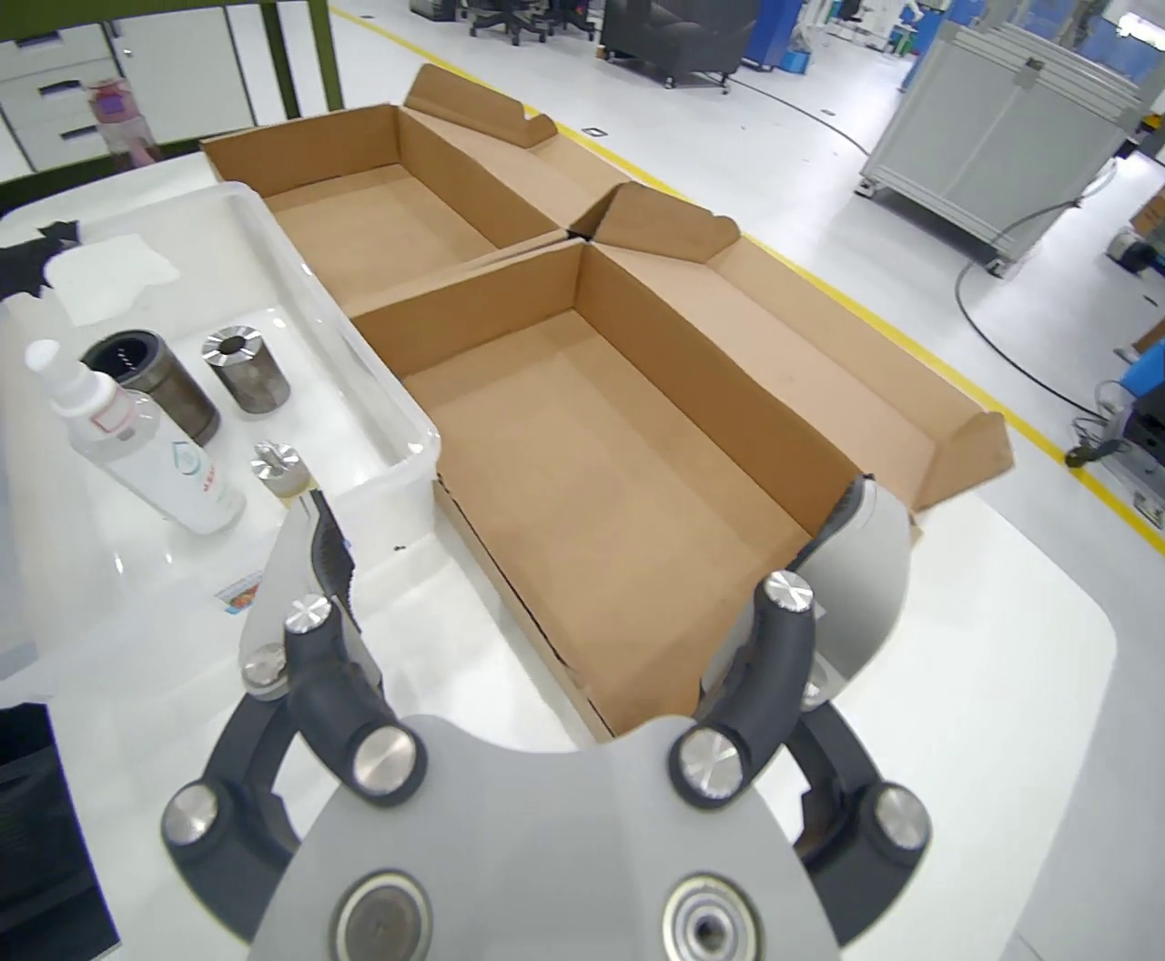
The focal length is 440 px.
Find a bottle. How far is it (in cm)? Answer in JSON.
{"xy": [146, 436], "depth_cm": 20.0}
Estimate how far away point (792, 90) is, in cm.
350.3
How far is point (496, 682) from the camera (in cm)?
24.6
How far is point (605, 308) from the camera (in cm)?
38.8
